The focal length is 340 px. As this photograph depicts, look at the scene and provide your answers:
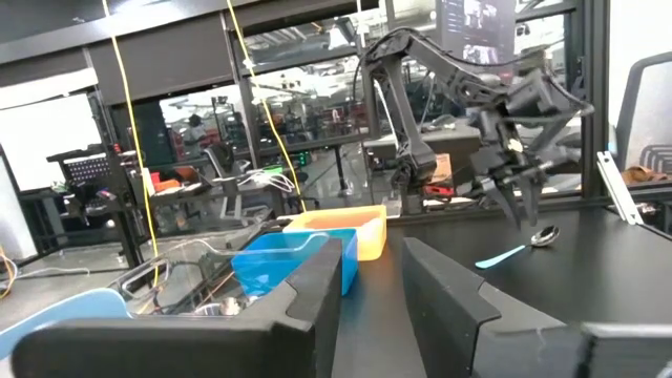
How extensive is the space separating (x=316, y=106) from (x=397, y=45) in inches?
115.36

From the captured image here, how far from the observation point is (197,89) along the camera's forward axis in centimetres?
335.1

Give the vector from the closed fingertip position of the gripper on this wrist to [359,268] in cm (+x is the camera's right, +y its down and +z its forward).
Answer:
(2.5, 10.9, 46.5)

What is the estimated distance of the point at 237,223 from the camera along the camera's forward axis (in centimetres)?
342.1

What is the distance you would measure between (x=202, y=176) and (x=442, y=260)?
2.452 m

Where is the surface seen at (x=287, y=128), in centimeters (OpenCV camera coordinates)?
(-54.8, -67.5, 359.6)

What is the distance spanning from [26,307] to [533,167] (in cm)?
361.1

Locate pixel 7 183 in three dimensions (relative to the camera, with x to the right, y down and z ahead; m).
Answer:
(-3.386, -0.095, 3.441)

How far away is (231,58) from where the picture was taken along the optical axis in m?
3.191

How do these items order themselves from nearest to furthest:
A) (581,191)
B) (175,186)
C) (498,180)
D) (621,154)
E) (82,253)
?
(498,180) < (581,191) < (621,154) < (175,186) < (82,253)

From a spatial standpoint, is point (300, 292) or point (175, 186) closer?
point (300, 292)

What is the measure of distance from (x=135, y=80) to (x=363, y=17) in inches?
88.53

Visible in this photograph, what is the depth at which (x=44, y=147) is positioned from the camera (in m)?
3.297

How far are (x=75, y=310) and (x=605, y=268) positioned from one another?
0.638m

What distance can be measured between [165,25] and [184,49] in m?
0.264

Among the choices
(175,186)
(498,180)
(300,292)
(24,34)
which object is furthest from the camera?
(24,34)

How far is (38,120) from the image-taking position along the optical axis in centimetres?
324.3

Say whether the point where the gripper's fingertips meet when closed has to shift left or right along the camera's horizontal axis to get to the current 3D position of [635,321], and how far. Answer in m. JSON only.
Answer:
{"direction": "right", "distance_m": 0.299}

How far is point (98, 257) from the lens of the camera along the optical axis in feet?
11.460

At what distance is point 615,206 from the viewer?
618 mm

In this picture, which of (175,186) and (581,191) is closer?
(581,191)

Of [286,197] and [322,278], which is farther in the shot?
[286,197]

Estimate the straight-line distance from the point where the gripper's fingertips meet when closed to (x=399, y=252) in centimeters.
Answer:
51.7

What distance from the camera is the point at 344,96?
352.3cm

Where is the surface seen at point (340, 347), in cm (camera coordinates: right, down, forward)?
(0.2, 17.7, 38.8)

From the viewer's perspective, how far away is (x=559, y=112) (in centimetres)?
50.8

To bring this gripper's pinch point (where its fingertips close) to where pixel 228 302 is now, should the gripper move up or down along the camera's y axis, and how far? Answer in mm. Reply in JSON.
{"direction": "down", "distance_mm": 137}
